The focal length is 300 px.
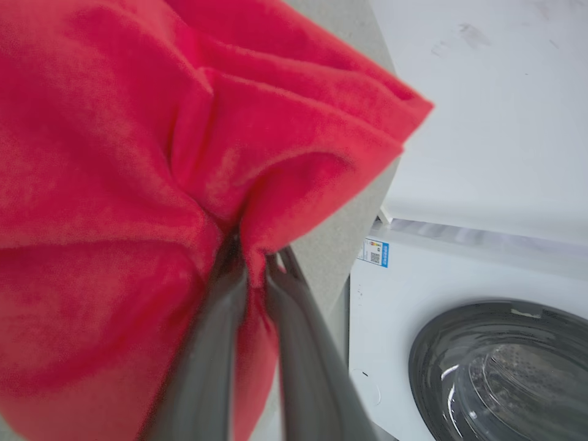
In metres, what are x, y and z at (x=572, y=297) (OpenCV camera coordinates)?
(0.453, 0.125, 0.530)

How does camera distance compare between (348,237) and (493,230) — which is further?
(493,230)

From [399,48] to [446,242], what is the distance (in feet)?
1.482

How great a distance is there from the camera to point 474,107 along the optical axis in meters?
0.531

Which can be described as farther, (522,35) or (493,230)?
(493,230)

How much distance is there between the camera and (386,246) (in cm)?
83.7

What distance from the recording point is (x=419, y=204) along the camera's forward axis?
2.659 ft

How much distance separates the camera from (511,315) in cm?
59.8

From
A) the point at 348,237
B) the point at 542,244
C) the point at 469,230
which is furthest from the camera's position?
the point at 469,230

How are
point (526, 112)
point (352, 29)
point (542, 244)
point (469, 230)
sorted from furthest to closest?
point (469, 230), point (542, 244), point (526, 112), point (352, 29)

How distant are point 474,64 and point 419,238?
43.2 cm

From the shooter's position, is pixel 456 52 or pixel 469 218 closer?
pixel 456 52

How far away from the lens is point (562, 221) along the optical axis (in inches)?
24.95

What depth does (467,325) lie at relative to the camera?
0.662 metres

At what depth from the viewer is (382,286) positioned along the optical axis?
0.867 metres

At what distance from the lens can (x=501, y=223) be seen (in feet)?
2.379

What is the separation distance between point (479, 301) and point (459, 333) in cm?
8.1

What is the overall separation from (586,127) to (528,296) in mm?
294

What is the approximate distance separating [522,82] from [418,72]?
0.145 meters

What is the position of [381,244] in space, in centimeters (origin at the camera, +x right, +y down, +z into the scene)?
(23.3, 6.2, 84.3)

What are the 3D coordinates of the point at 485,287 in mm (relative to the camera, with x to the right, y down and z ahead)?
(383, 135, 652)

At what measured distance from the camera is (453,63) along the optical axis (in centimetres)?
48.7

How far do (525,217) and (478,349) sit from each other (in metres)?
0.289
